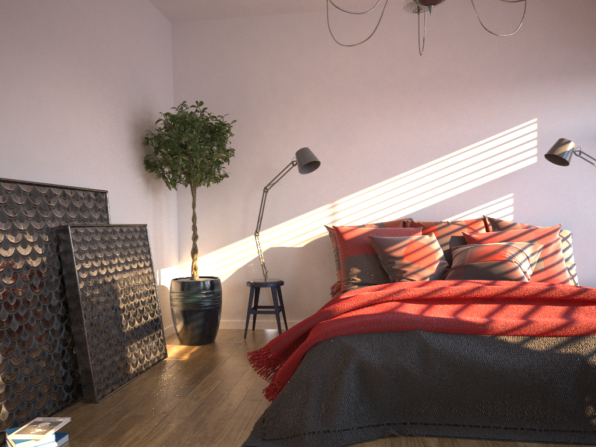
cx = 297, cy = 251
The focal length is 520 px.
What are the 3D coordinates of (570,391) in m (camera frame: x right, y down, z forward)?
(1.22, 0.63, 2.32)

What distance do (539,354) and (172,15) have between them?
13.7 ft

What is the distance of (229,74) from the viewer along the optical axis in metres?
4.82

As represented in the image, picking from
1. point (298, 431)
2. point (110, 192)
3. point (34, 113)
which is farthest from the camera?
point (110, 192)

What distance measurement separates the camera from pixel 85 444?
237 centimetres

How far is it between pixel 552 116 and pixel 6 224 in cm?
423

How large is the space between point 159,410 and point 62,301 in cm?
82

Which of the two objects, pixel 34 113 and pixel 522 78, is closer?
pixel 34 113

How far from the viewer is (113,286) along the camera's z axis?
3.29 metres

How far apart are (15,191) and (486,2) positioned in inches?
159

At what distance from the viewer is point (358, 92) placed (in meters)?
4.66

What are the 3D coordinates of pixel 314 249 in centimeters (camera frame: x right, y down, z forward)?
(15, -2, 480)

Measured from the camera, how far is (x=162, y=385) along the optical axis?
324 centimetres

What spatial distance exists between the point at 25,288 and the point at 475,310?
229 cm

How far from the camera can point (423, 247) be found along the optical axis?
3970mm

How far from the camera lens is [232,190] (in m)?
4.88

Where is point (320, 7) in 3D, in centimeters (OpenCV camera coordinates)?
(20, -217, 459)

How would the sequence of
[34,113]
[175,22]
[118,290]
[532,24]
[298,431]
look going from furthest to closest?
[175,22]
[532,24]
[118,290]
[34,113]
[298,431]

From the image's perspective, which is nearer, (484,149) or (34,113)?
(34,113)

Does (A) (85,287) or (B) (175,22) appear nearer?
(A) (85,287)

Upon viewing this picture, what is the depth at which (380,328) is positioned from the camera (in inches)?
100

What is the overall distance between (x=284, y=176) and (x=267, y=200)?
0.28 m

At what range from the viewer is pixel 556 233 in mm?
3957
